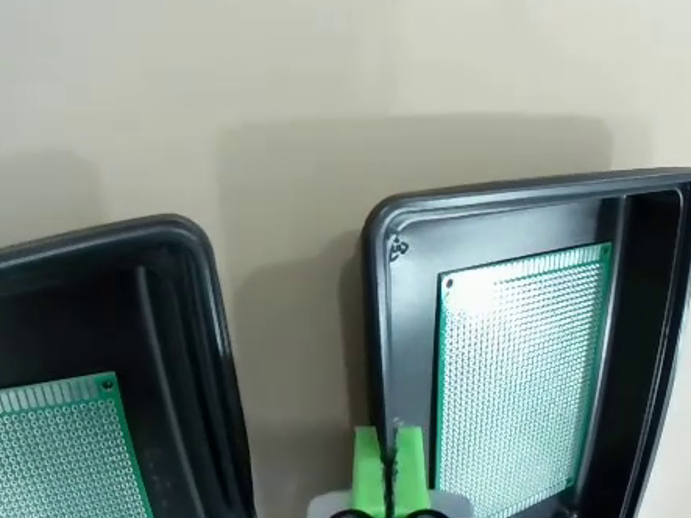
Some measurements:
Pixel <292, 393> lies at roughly 16.4 cm from the camera.
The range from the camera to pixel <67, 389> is 13.2 cm.
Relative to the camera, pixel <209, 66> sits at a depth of 13.0 cm.
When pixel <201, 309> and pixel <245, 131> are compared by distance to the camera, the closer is pixel <201, 309>.
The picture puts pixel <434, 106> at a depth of 15.8 cm.
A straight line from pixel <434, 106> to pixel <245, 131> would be 5.6 cm long.
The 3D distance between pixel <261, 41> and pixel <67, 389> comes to 10.1 cm.
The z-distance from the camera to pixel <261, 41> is 13.3 cm.
